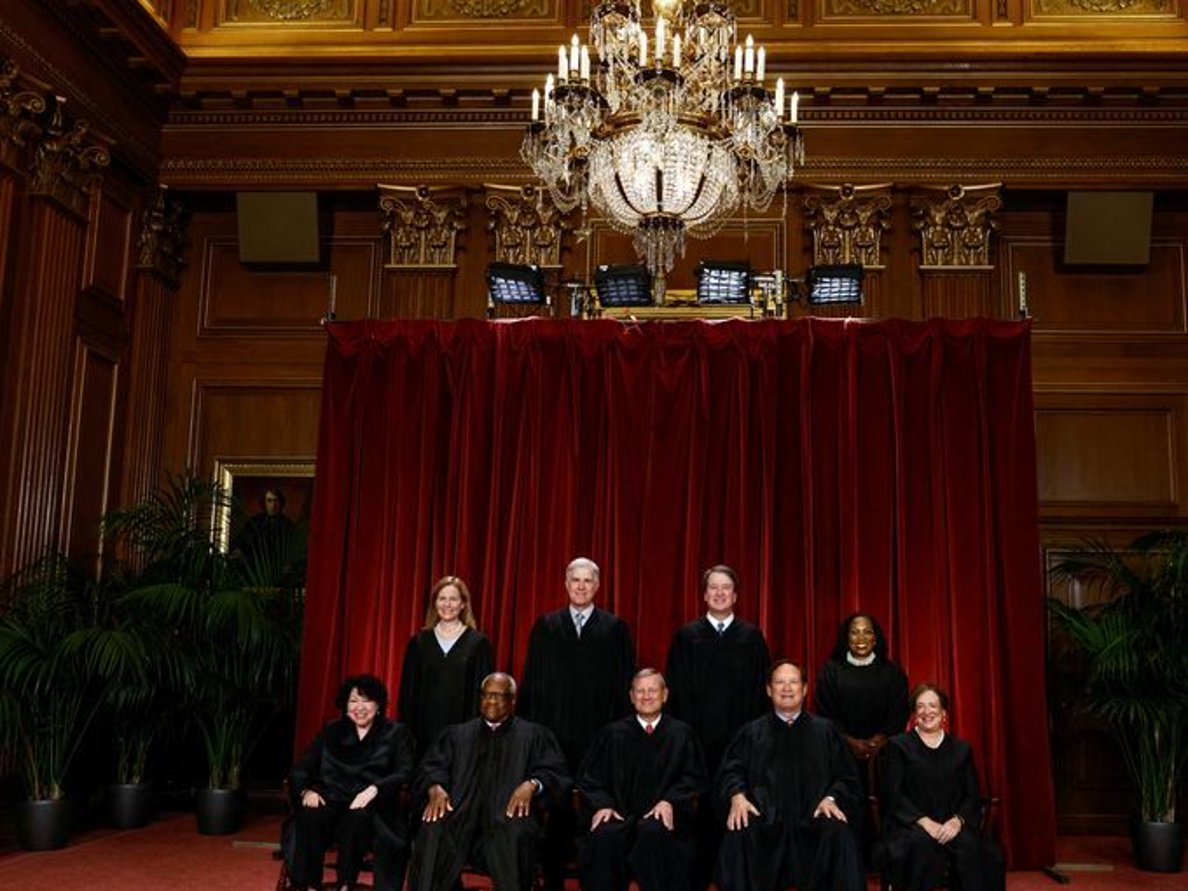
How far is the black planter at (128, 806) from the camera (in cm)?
641.8
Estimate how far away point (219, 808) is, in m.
6.371
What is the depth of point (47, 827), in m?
5.777
